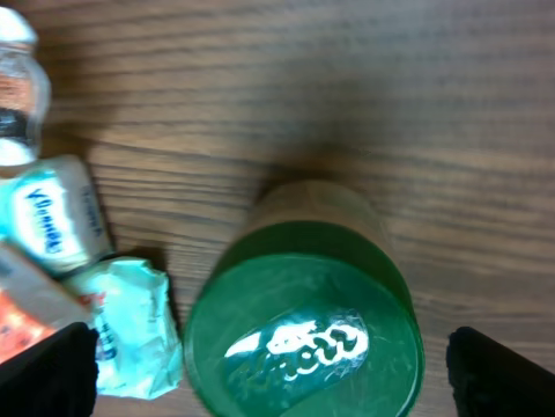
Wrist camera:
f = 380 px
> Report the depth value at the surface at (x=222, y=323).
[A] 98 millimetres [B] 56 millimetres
[A]
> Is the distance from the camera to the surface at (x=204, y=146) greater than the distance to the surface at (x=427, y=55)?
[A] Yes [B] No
[A]
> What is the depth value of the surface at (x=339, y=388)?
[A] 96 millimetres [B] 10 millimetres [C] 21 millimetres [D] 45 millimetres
[A]
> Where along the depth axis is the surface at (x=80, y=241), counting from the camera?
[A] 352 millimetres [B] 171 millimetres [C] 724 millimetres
[B]
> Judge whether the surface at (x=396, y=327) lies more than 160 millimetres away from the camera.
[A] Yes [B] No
[B]
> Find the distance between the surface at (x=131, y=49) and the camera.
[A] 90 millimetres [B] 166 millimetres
[B]
